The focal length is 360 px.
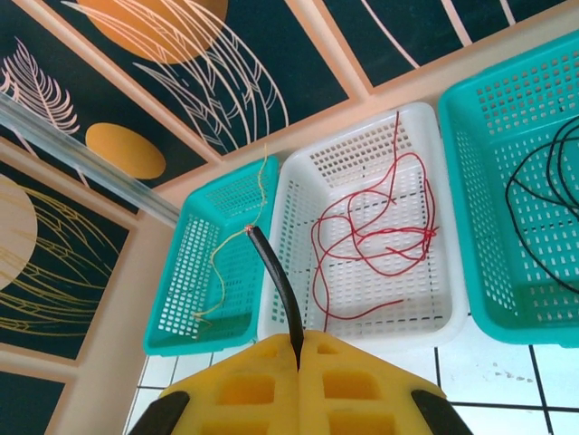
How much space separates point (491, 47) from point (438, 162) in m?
0.204

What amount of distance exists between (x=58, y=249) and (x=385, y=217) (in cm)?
66.2

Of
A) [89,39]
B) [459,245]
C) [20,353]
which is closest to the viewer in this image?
[459,245]

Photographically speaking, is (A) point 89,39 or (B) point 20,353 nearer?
(A) point 89,39

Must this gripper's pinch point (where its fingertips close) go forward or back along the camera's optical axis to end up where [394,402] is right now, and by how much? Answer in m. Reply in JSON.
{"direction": "back", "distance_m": 0.033}

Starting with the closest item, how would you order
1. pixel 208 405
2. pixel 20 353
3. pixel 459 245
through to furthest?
pixel 208 405, pixel 459 245, pixel 20 353

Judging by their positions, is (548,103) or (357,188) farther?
(357,188)

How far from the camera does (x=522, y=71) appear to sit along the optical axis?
0.450 metres

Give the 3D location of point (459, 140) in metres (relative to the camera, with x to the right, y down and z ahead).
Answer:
(0.220, -0.105, 0.461)

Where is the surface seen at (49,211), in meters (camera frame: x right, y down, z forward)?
(-0.503, -0.020, 0.742)

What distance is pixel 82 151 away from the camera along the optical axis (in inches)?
31.34

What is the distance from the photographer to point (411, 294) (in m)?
0.484

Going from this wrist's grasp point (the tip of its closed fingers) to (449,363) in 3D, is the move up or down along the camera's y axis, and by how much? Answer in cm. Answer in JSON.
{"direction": "down", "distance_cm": 13.4}

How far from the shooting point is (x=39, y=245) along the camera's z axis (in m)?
0.714

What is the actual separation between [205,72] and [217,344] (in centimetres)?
43.5

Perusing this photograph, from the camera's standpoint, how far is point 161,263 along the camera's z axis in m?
0.931

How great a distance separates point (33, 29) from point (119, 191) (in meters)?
0.381

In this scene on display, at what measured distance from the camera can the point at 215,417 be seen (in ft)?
0.190

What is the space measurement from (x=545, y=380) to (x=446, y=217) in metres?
0.191

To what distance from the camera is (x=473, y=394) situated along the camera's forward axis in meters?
0.390

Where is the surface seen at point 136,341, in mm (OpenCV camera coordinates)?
(-356, 278, 825)

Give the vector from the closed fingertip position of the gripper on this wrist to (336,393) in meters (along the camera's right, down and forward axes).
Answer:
(0.007, 0.000, -0.022)

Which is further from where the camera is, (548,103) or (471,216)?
(548,103)

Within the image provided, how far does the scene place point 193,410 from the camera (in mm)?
59

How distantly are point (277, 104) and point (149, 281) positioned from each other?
547 millimetres

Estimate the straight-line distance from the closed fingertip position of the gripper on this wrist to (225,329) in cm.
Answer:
60.1

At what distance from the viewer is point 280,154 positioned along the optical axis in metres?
0.741
